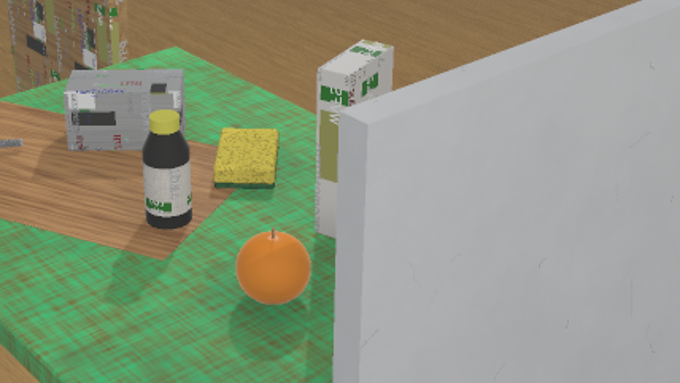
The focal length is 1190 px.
Prompt: How far does the camera sit from the box at pixel (119, 107)? Say it as you would aloud.
Response: Four feet

Prompt: Work out whether the spot at pixel (348, 140) or the bottle at pixel (167, 172) is the more distant one.
Response: The bottle at pixel (167, 172)

Prompt: I wonder if the spot at pixel (156, 221) is further away from the camera than the spot at pixel (0, 126). Answer yes or no.
Response: No

Prompt: Need the closer of the spot at pixel (216, 282) and the spot at pixel (302, 140) to the camera.
Response: The spot at pixel (216, 282)

Prompt: Camera-to-sponge at pixel (247, 159) range? Say it as you would aloud.
Response: Four feet

Prompt: Depth reading at the spot at pixel (127, 142)? Say it as you would aloud.
Response: Four feet

